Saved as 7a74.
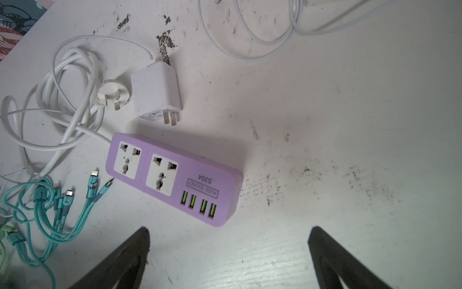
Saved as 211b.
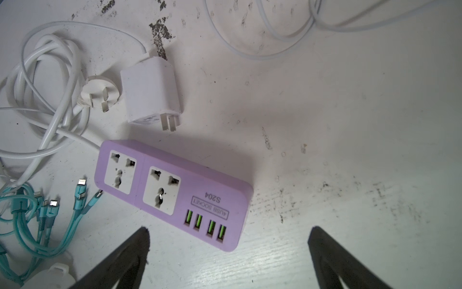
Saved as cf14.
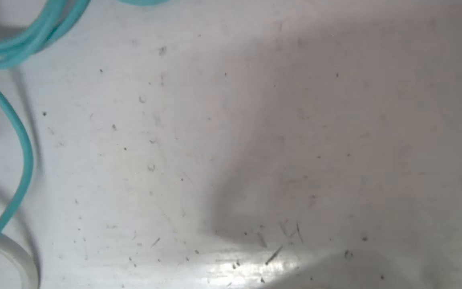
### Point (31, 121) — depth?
about 15.6 cm

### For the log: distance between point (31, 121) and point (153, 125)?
about 6.8 cm

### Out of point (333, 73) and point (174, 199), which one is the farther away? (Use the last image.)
point (174, 199)

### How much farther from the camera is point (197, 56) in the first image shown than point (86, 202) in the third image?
4.9 cm

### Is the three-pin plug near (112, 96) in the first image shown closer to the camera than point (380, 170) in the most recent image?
no

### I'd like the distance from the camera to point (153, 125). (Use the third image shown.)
about 13.0 cm

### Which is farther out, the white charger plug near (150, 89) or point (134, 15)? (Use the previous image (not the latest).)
point (134, 15)

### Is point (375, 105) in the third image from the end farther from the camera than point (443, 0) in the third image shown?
yes

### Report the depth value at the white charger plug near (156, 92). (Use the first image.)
about 18.0 cm

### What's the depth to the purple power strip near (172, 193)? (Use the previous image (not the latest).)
about 14.3 cm

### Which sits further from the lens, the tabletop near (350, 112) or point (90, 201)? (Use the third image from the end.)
point (90, 201)

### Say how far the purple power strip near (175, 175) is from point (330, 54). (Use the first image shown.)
about 18.7 cm

